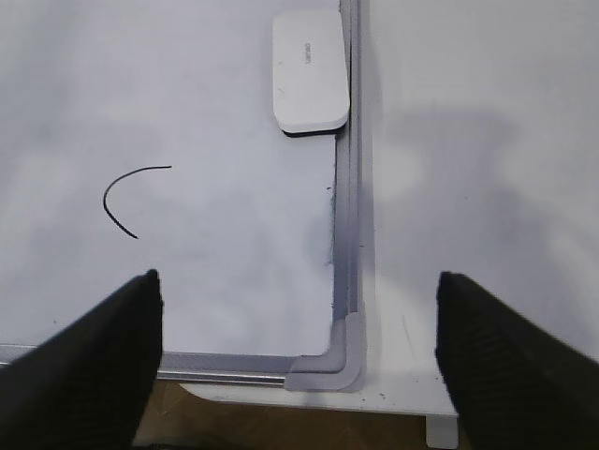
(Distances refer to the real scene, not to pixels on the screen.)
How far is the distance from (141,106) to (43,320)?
0.198 metres

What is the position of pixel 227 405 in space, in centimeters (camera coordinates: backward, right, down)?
(-30.4, -4.9, 13.0)

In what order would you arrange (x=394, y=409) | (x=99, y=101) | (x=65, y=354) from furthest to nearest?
(x=99, y=101) → (x=394, y=409) → (x=65, y=354)

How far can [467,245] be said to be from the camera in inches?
13.14

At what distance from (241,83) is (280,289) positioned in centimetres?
20.1

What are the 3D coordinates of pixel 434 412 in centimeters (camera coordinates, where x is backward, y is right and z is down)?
(-28.6, 8.2, 12.6)

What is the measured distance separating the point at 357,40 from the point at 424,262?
0.222 m

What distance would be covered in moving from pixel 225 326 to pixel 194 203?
103 mm

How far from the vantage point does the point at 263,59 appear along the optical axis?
0.432 meters

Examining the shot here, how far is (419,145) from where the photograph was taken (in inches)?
14.88

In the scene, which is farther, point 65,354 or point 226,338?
point 226,338

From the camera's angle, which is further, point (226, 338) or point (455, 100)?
point (455, 100)

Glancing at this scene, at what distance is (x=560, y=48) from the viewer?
41.0 cm

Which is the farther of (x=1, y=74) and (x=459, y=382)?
(x=1, y=74)

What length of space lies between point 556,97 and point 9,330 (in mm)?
460

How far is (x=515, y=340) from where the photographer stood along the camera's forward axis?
82mm

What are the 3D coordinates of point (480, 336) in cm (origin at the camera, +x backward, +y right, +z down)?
(-9.2, 3.6, 2.6)

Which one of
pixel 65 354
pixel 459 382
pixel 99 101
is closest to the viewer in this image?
pixel 65 354

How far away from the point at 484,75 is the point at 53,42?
1.389 feet

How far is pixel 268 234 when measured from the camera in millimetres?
344

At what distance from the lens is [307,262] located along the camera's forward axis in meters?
0.329

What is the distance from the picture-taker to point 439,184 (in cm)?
36.0

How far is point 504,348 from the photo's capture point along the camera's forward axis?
0.084m
